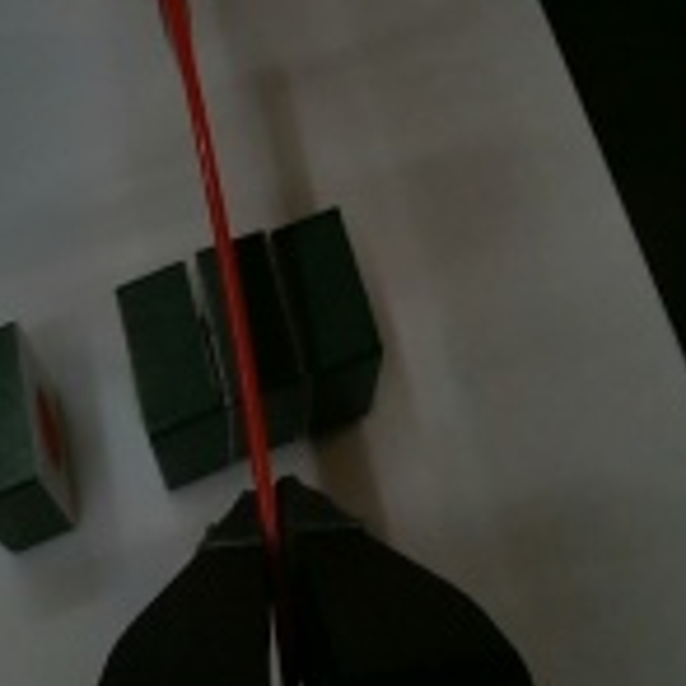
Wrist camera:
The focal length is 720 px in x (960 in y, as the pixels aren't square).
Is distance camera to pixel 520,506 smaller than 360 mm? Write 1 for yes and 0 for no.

1

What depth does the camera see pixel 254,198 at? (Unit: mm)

Approximately 228 mm.

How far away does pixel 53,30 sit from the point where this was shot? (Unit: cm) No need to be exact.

Approximately 25 cm.

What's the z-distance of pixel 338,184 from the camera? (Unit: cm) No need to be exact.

Approximately 23 cm.

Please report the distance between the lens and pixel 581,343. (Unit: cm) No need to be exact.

Approximately 21 cm.

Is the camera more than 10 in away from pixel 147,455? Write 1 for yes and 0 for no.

0

